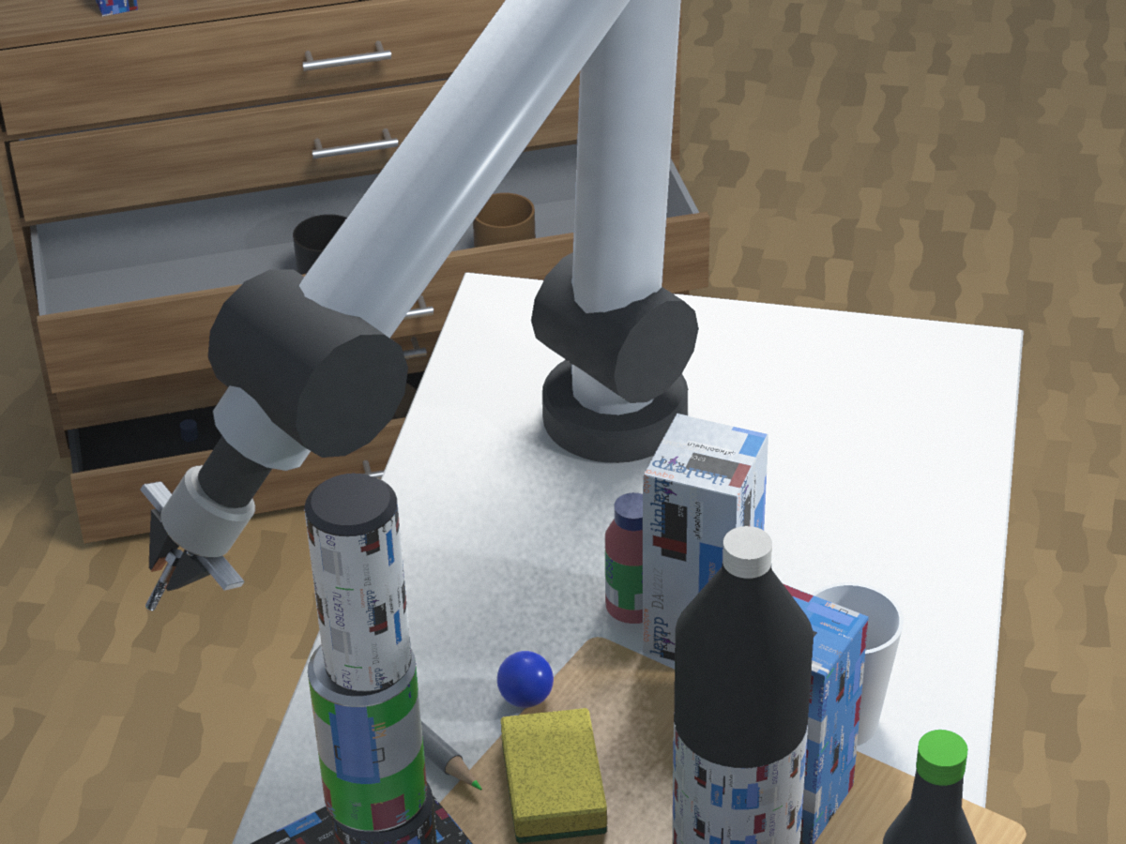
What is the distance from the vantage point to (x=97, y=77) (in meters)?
2.73

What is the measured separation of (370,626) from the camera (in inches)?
51.74

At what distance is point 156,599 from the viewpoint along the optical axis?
1.69 meters

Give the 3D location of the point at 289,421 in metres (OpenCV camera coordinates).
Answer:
(-0.186, 0.000, 1.534)

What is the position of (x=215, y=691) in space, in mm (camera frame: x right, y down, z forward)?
(-422, 327, 2739)

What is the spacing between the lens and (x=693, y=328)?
189.8 cm

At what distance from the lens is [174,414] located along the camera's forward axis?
313.2cm

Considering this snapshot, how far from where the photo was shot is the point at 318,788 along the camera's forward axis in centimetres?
165.1

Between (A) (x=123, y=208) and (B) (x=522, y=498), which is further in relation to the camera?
(A) (x=123, y=208)

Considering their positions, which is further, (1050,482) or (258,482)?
(1050,482)

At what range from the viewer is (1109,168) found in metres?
3.59

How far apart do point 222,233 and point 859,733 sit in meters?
1.54

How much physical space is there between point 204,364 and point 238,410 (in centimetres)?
123.8

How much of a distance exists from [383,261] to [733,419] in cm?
49.8

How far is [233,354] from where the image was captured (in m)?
1.57

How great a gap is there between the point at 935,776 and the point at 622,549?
1.419 ft

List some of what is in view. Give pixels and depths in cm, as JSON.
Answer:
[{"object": "marker", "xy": [446, 757], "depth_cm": 164.8}, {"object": "sponge", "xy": [554, 776], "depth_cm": 161.8}]

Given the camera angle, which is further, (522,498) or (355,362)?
(522,498)
